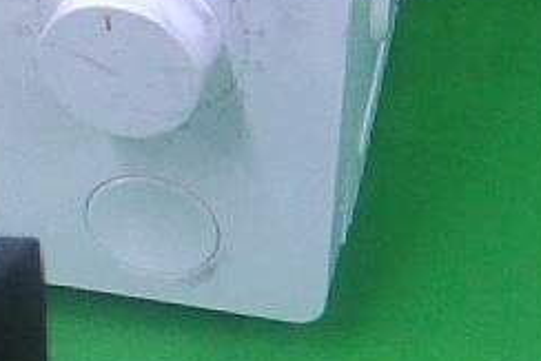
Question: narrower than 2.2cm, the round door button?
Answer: no

